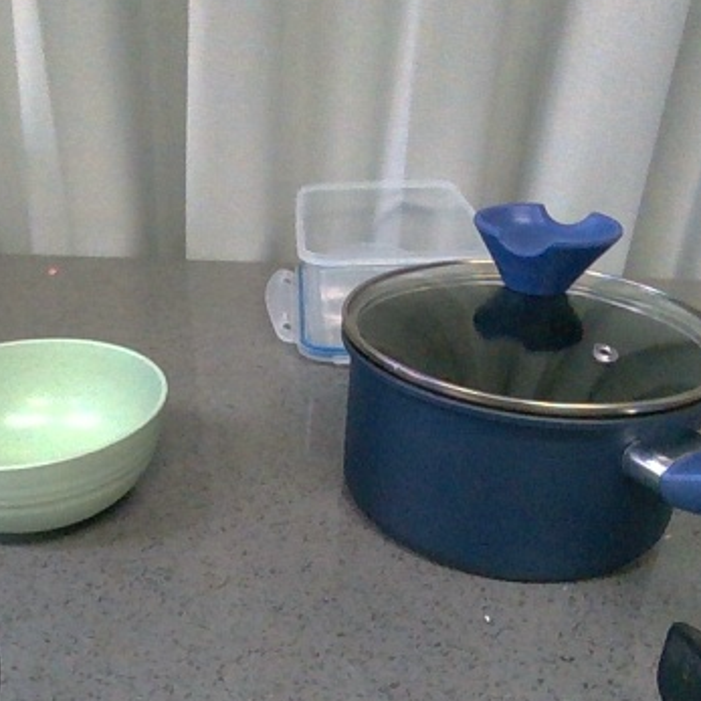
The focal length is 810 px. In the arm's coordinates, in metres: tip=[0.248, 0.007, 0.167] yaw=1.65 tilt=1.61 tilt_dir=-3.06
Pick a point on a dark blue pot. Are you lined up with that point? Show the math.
Dark blue pot: at (520, 453)
Spot straight below the gripper: below the picture
Error right in the picture ≈ 0.097 m
Error up in the picture ≈ 0.205 m
Picture right, in the arm's axes = (cos(yaw), sin(yaw)) = (cos(1.65), sin(1.65)) = (-0.079, 0.997)
Picture up, in the arm's axes = (-sin(yaw), cos(yaw)) = (-0.997, -0.079)
Move = error right × picture right + error up × picture up = 0.097 × (-0.079, 0.997) + 0.205 × (-0.997, -0.079) = (-0.212, 0.081) m
New position = tip + move = (0.248, 0.007) + (-0.212, 0.081) = (0.036, 0.088) m
Length of the move = √((-0.212)² + 0.081²) = 0.227 m
Lined up (within 0.02 m)? 0.227 ≥ 0.02, so no
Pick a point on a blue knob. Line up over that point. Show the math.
Blue knob: at (548, 241)
Spot straight below the gripper: below the picture
Error right in the picture ≈ 0.120 m
Error up in the picture ≈ 0.271 m
Picture right, in the arm's axes = (cos(yaw), sin(yaw)) = (cos(1.65), sin(1.65)) = (-0.079, 0.997)
Picture up, in the arm's axes = (-sin(yaw), cos(yaw)) = (-0.997, -0.079)
Move = error right × picture right + error up × picture up = 0.120 × (-0.079, 0.997) + 0.271 × (-0.997, -0.079) = (-0.280, 0.098) m
New position = tip + move = (0.248, 0.007) + (-0.280, 0.098) = (-0.032, 0.105) m
Length of the move = √((-0.280)² + 0.098²) = 0.297 m
Already lined up (within 0.02 m)? 0.297 ≥ 0.02, so no
